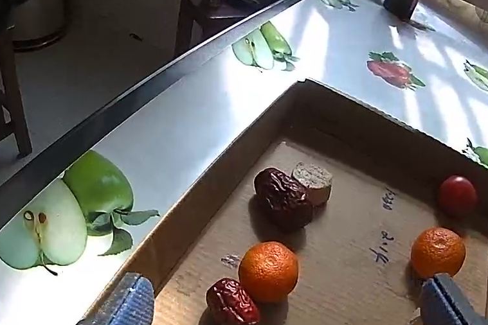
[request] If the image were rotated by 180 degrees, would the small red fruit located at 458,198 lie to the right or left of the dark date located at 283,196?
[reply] left
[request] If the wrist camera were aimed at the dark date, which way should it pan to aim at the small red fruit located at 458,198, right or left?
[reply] right
